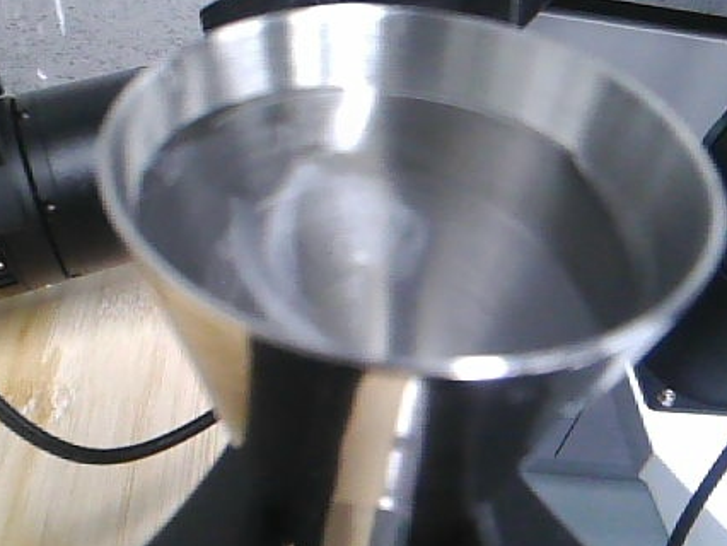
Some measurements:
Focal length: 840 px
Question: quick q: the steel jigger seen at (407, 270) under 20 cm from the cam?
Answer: Yep

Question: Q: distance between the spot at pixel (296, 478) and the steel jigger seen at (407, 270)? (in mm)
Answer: 35 mm

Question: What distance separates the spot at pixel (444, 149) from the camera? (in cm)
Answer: 10 cm

